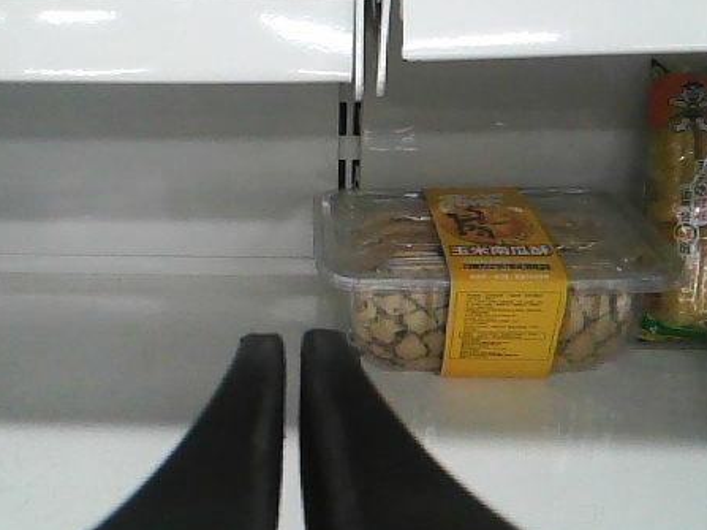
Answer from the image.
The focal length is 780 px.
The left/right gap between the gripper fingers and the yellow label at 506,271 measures 0.14 m right.
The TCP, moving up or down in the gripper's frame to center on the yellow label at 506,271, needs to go 0.15 m down.
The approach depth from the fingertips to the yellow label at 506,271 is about 0.34 m.
